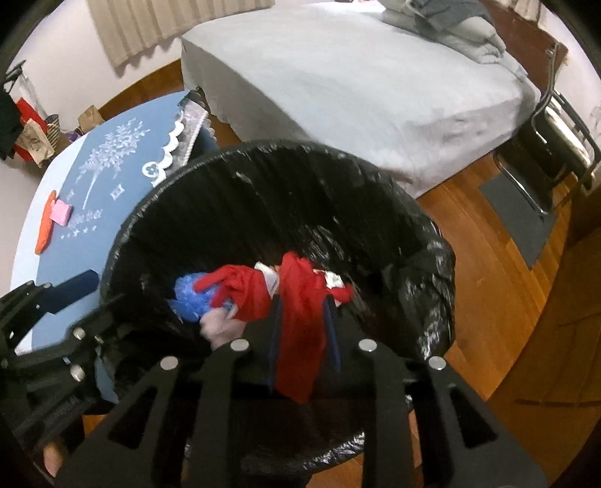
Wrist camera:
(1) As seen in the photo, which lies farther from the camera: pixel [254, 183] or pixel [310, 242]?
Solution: Pixel [310, 242]
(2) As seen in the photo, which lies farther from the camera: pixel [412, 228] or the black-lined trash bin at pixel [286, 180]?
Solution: The black-lined trash bin at pixel [286, 180]
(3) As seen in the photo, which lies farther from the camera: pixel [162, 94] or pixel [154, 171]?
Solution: Pixel [162, 94]
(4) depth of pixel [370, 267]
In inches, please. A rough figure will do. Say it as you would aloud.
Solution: Ten inches
